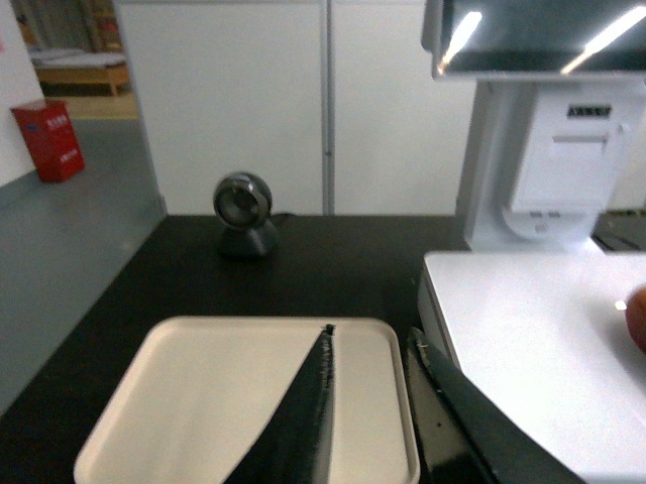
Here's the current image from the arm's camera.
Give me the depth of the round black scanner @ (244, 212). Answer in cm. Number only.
62.5

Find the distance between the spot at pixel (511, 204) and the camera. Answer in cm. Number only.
50.8

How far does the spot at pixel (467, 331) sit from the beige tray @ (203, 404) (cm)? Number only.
27.7

